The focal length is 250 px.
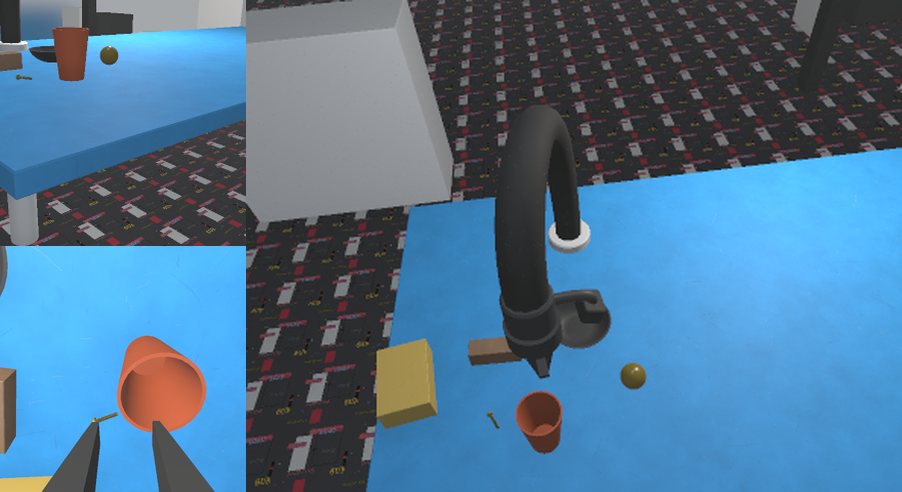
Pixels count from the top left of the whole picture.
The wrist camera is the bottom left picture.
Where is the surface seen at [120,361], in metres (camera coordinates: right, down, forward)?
(-0.003, -0.008, 0.271)

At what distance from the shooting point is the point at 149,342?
0.707 feet

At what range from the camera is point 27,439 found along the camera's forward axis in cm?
30.4

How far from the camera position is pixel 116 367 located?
27.4cm

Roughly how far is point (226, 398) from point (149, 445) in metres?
0.111

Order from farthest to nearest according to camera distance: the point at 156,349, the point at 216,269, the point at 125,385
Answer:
the point at 216,269 → the point at 125,385 → the point at 156,349

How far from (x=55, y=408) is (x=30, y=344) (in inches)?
3.17

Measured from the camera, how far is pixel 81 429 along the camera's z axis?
0.989ft

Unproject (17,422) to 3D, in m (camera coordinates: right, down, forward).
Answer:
(-0.127, 0.064, 0.295)

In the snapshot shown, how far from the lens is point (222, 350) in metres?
0.271

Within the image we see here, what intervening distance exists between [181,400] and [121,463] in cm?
15.6

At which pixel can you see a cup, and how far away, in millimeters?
(159, 385), 250 millimeters

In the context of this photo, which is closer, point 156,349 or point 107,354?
point 156,349

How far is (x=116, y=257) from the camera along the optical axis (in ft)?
0.766

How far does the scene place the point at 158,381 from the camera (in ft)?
0.842

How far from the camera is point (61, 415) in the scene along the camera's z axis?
294mm

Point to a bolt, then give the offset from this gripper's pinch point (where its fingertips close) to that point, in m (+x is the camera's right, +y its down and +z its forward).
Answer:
[105, 417], offset (-0.022, 0.029, 0.176)

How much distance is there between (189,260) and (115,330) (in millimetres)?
98

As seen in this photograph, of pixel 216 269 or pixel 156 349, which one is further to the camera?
pixel 216 269
